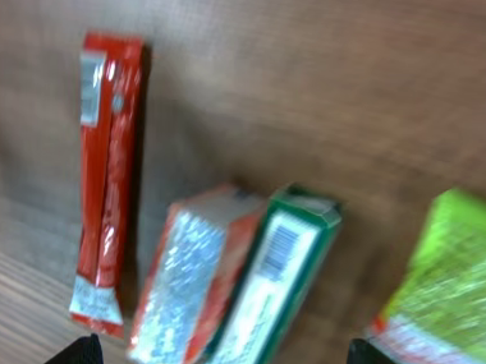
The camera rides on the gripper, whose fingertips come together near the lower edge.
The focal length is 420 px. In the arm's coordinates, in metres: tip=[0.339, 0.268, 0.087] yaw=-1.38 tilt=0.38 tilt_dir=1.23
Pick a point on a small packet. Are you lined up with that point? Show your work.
Small packet: pixel (214, 220)
Where the gripper would land: (279, 261)
Offset right in the picture ~ -0.021 m
Offset up in the picture ~ 0.017 m
Picture right, in the arm's axes = (cos(yaw), sin(yaw)) = (cos(-1.38), sin(-1.38)) = (0.190, -0.982)
Picture up, in the arm's axes = (-sin(yaw), cos(yaw)) = (0.982, 0.190)
Move = offset right * picture right + offset up * picture up = -0.021 * (0.190, -0.982) + 0.017 * (0.982, 0.190) = (0.013, 0.024) m
New position = tip + move = (0.339, 0.268) + (0.013, 0.024) = (0.352, 0.292) m
Length of the move = sqrt(0.013**2 + 0.024**2) = 0.027 m
Lined up (within 0.02 m)? 0.027 >= 0.02, so no
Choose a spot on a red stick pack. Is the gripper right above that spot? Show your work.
Red stick pack: pixel (111, 54)
Where the gripper would land: (279, 261)
Offset right in the picture ~ -0.087 m
Offset up in the picture ~ 0.079 m
Picture right, in the arm's axes = (cos(yaw), sin(yaw)) = (cos(-1.38), sin(-1.38)) = (0.190, -0.982)
Picture up, in the arm's axes = (-sin(yaw), cos(yaw)) = (0.982, 0.190)
Move = offset right * picture right + offset up * picture up = -0.087 * (0.190, -0.982) + 0.079 * (0.982, 0.190) = (0.061, 0.100) m
New position = tip + move = (0.339, 0.268) + (0.061, 0.100) = (0.400, 0.368) m
Length of the move = sqrt(0.061**2 + 0.100**2) = 0.117 m
Lined up (within 0.02 m)? 0.117 >= 0.02, so no
